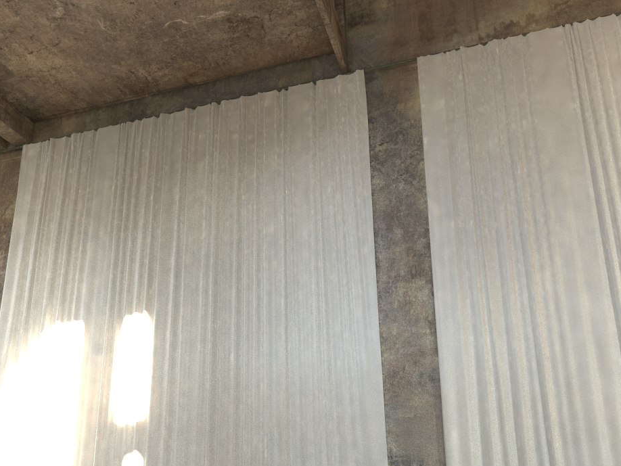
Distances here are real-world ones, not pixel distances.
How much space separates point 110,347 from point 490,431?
6.87m

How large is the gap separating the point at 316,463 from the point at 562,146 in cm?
639

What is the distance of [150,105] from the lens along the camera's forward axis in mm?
13102

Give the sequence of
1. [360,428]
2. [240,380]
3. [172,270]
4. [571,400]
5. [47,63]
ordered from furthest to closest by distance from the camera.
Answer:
[47,63], [172,270], [240,380], [360,428], [571,400]

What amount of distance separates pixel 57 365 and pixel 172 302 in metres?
2.59

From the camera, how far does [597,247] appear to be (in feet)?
29.5

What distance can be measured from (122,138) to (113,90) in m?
1.09

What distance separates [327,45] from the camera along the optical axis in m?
12.0

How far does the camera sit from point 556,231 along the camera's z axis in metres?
9.27

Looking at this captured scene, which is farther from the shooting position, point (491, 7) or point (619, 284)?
point (491, 7)

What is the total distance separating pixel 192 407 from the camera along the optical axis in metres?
9.87

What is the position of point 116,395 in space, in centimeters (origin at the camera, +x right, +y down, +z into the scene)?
(-350, 290, 1041)

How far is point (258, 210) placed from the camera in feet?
36.2

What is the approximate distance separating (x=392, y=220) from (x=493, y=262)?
188 centimetres

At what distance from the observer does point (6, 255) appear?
41.6ft

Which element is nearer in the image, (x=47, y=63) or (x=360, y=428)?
(x=360, y=428)

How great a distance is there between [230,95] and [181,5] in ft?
6.59

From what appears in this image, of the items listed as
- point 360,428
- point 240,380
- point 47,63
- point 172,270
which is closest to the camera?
point 360,428

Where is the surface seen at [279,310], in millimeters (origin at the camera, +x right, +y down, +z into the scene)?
(-541, 1323, 10150)

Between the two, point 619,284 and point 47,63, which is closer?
point 619,284

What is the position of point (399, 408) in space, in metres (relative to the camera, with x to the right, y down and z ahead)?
(1.39, 2.72, 9.00)

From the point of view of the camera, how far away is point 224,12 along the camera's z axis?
442 inches

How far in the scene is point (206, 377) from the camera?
1006 centimetres
